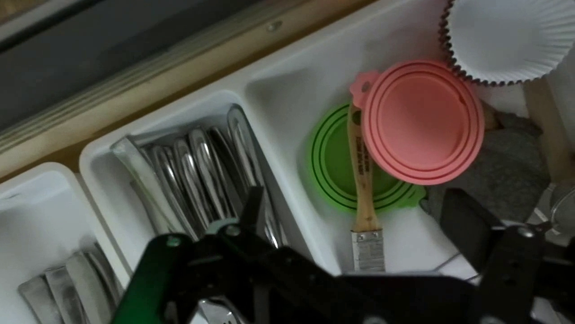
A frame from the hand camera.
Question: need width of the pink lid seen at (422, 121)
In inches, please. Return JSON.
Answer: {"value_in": 3.4}

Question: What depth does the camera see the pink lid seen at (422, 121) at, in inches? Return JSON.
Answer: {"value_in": 9.2}

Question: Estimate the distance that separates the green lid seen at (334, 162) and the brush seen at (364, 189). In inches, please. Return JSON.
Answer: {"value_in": 1.2}

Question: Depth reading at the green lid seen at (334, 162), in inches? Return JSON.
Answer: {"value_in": 10.1}

